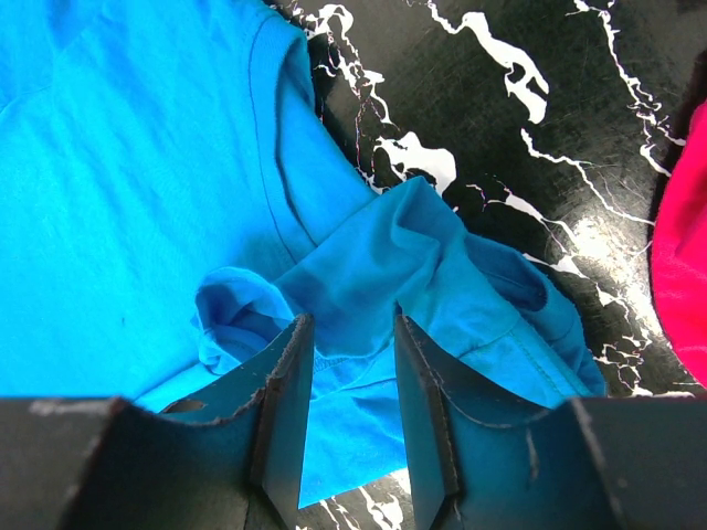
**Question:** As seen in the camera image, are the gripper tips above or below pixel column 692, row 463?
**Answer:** Above

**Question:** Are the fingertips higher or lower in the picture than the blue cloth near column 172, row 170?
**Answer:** Lower

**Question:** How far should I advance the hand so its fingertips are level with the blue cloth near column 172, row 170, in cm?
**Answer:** 12.2 cm

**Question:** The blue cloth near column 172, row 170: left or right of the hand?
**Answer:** Left

